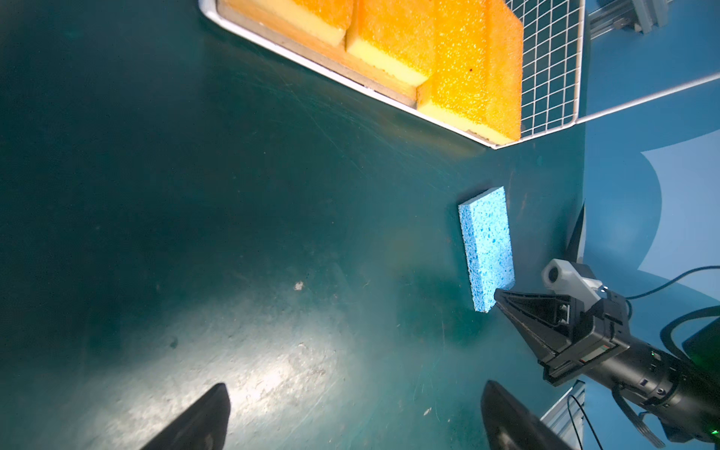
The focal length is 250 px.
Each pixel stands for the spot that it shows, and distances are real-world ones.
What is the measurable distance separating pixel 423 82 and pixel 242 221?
0.534 ft

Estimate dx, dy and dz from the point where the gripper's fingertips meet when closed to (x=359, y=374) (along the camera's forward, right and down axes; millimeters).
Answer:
(108, 3, 50)

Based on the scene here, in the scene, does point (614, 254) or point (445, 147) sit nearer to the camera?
point (445, 147)

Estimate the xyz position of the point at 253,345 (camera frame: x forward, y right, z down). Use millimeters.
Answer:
(155, -63, 60)

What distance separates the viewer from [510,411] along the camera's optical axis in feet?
0.249

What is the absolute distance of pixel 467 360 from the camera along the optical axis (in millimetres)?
292

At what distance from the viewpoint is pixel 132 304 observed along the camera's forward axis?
0.121 m

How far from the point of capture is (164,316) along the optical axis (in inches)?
5.07

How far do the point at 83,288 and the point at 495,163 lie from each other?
1.211 feet

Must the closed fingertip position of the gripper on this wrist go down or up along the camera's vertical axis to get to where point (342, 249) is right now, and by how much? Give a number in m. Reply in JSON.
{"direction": "up", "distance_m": 0.043}

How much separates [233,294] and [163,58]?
4.63 inches

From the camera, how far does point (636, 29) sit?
45.9cm

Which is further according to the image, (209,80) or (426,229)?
(426,229)

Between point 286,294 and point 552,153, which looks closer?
point 286,294

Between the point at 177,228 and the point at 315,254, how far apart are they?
0.264 feet

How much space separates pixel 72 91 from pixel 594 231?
744 mm

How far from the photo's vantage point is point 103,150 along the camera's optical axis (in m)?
0.113

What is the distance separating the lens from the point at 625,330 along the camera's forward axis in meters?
0.227

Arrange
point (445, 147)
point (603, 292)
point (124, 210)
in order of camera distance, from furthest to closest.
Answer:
point (603, 292), point (445, 147), point (124, 210)

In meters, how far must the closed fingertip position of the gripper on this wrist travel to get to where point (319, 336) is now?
0.091

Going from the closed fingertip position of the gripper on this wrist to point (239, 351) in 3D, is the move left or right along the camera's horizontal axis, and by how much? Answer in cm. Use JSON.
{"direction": "left", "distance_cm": 6.9}

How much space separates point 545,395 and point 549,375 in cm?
23.3

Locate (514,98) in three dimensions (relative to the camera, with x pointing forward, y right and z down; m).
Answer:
(0.257, 0.161, -0.135)

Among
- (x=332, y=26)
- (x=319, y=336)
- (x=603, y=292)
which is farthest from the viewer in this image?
(x=603, y=292)

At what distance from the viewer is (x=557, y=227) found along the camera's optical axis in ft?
1.435

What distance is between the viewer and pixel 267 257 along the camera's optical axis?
0.516ft

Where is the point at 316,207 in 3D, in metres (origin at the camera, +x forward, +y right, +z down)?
(0.175, -0.028, -0.021)
